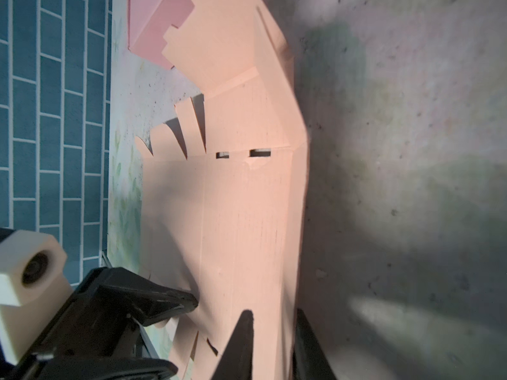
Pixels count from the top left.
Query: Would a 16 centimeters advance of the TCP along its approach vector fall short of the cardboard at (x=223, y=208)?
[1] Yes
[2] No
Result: [2]
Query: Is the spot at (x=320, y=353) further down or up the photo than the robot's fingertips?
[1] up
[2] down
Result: [2]
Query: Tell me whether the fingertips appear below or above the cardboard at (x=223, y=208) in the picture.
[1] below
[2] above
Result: [1]
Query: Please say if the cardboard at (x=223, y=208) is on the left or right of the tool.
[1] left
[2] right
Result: [1]
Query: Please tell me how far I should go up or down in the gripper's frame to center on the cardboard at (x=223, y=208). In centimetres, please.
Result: Up 1.0 centimeters
